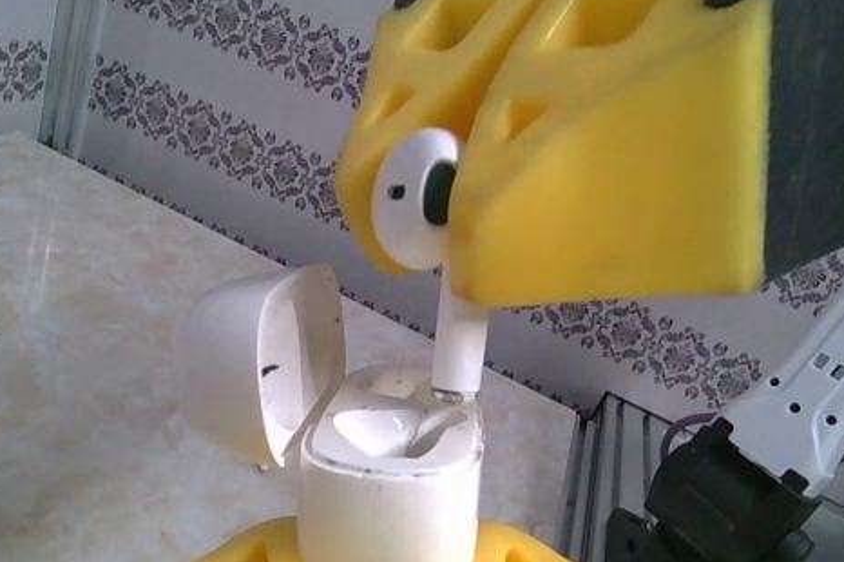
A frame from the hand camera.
### Assuming the lid stays put, should the white earbud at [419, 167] be carried down or up in the picture to reach it?
down

### Moving the white earbud toward the lid: is that a move to the left or to the right in this view?
left

